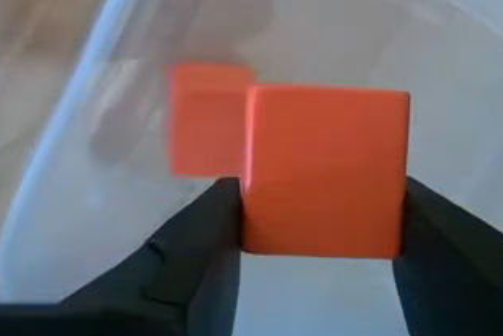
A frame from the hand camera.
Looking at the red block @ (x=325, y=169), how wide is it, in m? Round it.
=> 0.03 m.
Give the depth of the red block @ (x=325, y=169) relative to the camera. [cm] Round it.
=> 9 cm.
